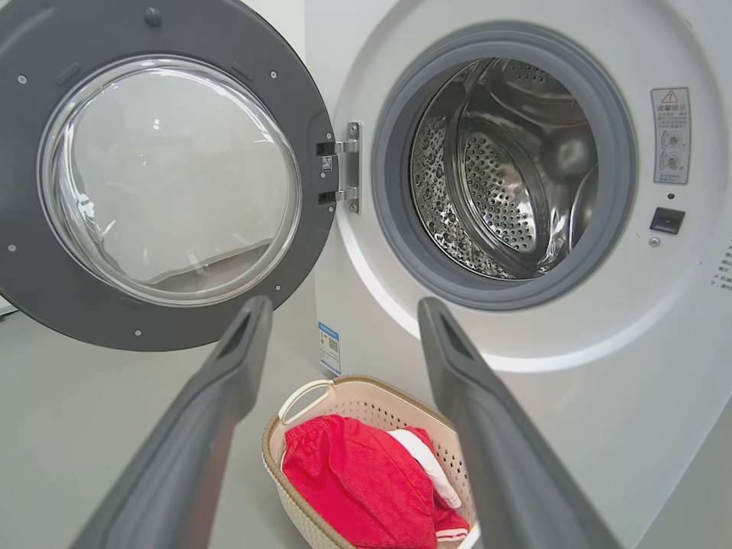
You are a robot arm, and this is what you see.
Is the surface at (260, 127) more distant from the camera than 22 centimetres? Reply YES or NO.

YES

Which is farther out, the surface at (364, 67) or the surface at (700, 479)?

the surface at (700, 479)

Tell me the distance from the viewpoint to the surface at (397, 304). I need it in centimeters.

~60.0 centimetres

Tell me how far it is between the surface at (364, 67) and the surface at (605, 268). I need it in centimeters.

~38.0 centimetres

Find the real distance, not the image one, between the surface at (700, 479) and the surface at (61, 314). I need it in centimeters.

~96.6 centimetres

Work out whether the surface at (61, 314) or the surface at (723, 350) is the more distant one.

the surface at (61, 314)

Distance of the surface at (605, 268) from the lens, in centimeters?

~39.3 centimetres

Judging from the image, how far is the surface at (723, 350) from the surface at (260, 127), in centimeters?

~49.5 centimetres

